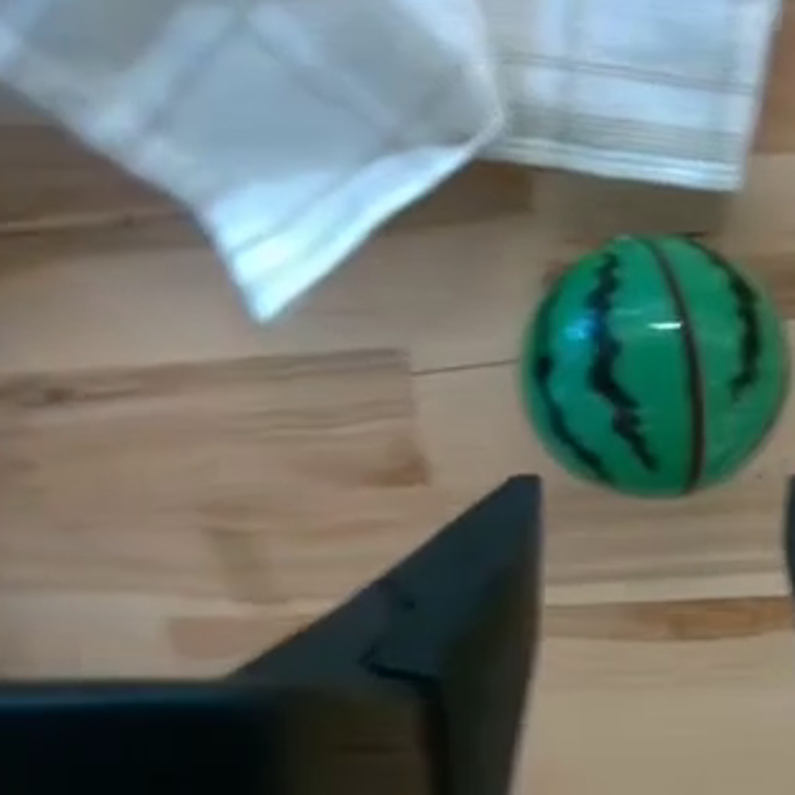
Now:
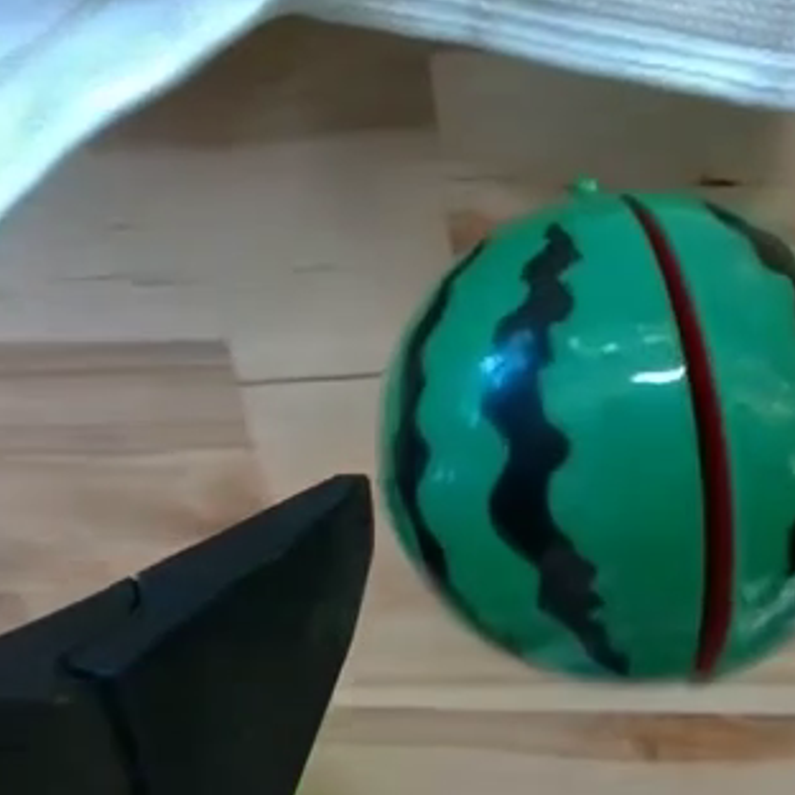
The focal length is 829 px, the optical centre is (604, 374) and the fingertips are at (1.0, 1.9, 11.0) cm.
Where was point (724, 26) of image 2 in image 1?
[687, 151]
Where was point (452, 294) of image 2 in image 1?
[559, 289]
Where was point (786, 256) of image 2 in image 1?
[726, 261]
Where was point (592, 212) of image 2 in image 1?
[626, 247]
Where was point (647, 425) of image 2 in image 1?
[659, 349]
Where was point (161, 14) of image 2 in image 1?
[407, 162]
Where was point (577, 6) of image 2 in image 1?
[610, 145]
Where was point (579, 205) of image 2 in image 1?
[618, 245]
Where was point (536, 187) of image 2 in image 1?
[590, 243]
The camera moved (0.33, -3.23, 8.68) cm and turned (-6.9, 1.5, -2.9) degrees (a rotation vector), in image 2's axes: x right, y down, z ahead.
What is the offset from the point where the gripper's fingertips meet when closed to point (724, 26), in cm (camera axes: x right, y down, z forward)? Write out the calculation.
Match in image 1: (687, 151)
Lens distortion: small
Without the rotation = (687, 151) rotated by (6.9, -1.5, 2.9) degrees = (682, 45)
Shift in x = 682 - 724 = -42 px
Pixels from centre = 682 - 604 = 78 px
Depth = (focal length · move right - pixels from centre · move ahead) / shift = (829 · 0.33 - 78 · 8.68) / (-42) = (273.57 - 677.04) / (-42) = -403.47 / (-42) = 9.6 cm
Right of the camera = (x - centre x) · depth / focal length = (724 - 604) · 9.6 / 829 = 1.4 cm
Down from the camera = (y - centre y) · depth / focal length = (26 - 374) · 9.6 / 829 = -4.0 cm
From the fingertips = (right, down, depth) - fingertips = (1.4, -4.0, 9.6) - (1.0, 1.9, 11.0) = (0.4, -5.9, -1.4) cm
Would the fingertips close on that exact spot? no
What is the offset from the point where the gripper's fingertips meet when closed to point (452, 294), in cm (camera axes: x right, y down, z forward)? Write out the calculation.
Match in image 1: (559, 289)
Lens distortion: small
Without the rotation = (559, 289) rotated by (6.9, -1.5, 2.9) degrees = (543, 183)
Shift in y = 183 - 294 = -111 px
Pixels from centre = 183 - 374 = -191 px
Depth = (focal length · move down - pixels from centre · move ahead) / shift = (829 · (-3.23) - (-191) · 8.68) / (-111) = (-2677.67 - (-1657.88)) / (-111) = -1019.79 / (-111) = 9.2 cm
Right of the camera = (x - centre x) · depth / focal length = (452 - 604) · 9.2 / 829 = -1.7 cm
Down from the camera = (y - centre y) · depth / focal length = (294 - 374) · 9.2 / 829 = -0.9 cm
From the fingertips = (right, down, depth) - fingertips = (-1.7, -0.9, 9.2) - (1.0, 1.9, 11.0) = (-2.7, -2.8, -1.8) cm
Would the fingertips close on that exact spot? no
